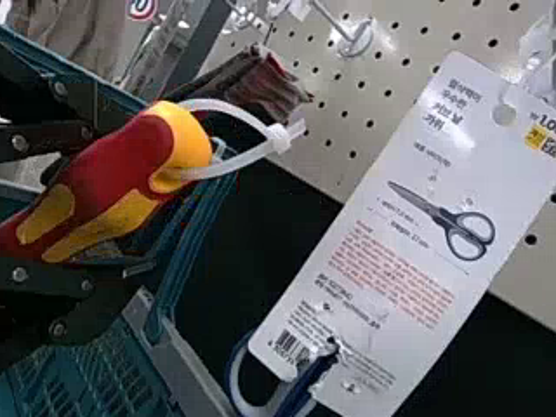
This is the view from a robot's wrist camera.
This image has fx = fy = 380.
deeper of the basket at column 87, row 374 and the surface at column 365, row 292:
basket at column 87, row 374
